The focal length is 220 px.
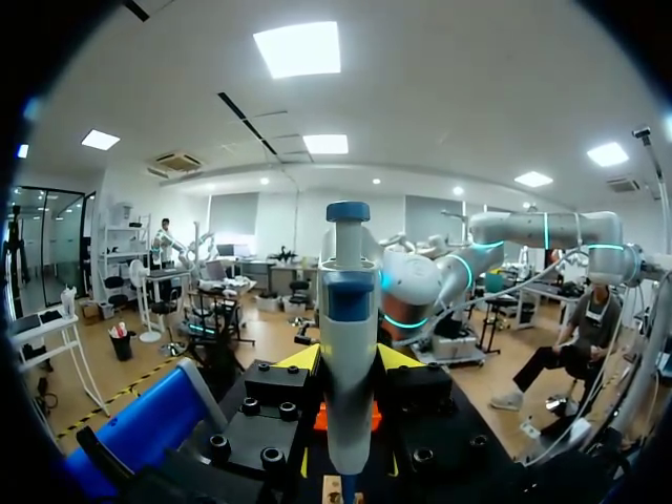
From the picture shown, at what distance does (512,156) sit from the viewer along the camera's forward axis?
91.11 inches

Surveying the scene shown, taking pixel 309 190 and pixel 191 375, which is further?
pixel 309 190

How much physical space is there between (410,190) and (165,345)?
208.47 inches

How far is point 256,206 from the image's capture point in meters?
5.316

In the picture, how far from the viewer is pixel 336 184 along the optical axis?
4.684 metres

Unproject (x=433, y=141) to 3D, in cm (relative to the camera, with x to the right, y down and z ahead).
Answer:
(115.6, -162.7, 250.7)

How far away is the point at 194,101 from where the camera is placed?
4.568 feet

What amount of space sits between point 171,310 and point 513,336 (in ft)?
14.522

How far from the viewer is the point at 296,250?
5345 millimetres

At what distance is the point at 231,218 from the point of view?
17.588ft

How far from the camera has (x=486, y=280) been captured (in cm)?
233.9

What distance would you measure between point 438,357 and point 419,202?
4.185 m

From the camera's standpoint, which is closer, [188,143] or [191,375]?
[191,375]

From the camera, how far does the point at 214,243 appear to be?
9.953 ft

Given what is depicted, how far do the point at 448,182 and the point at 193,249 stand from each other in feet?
14.832

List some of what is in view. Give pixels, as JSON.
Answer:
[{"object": "pipette", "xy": [349, 315]}]

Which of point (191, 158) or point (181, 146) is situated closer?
point (181, 146)

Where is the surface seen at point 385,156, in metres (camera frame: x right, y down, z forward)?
(0.630, -1.703, 3.270)
